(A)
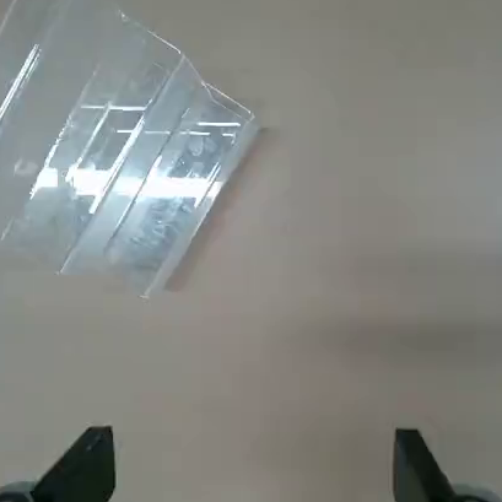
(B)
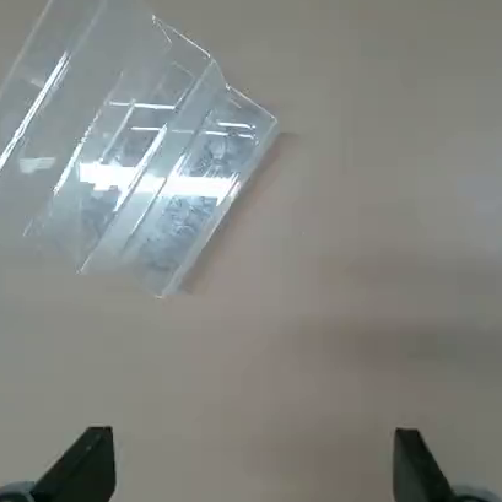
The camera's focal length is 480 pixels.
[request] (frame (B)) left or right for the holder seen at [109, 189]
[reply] left
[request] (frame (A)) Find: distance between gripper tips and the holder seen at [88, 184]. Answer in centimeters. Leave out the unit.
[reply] 38.9
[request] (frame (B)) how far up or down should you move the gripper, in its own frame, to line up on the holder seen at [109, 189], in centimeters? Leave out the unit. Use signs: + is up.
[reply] +10.1
